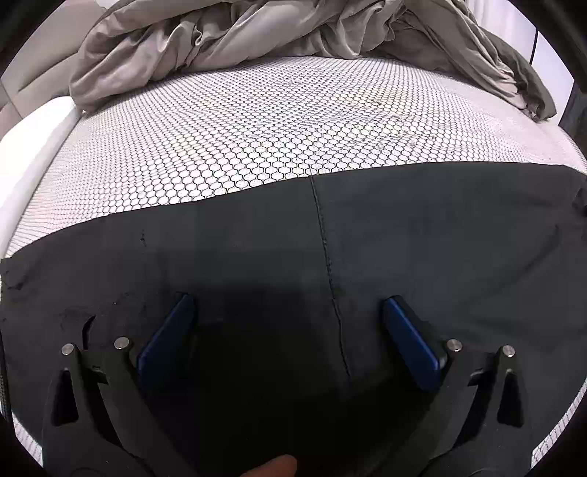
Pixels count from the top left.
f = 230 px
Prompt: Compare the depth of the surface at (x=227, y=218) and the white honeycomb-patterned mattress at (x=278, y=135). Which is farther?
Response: the white honeycomb-patterned mattress at (x=278, y=135)

